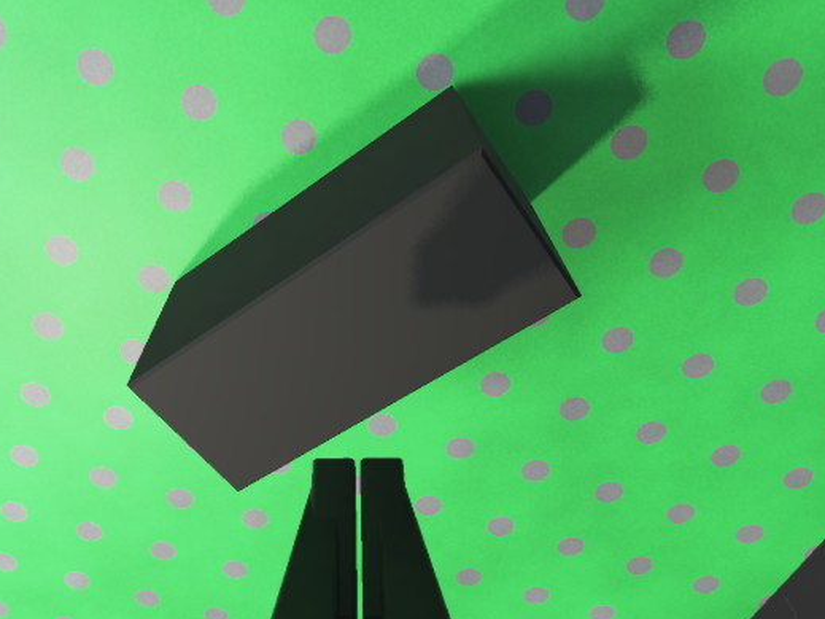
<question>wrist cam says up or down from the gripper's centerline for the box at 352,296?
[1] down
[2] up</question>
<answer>[2] up</answer>
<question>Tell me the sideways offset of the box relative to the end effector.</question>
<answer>1 mm left</answer>
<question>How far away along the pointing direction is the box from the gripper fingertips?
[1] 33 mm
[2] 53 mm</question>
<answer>[1] 33 mm</answer>
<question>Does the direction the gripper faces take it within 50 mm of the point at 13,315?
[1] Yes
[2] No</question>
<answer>[2] No</answer>
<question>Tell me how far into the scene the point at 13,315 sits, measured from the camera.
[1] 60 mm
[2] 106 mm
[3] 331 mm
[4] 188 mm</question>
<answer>[4] 188 mm</answer>
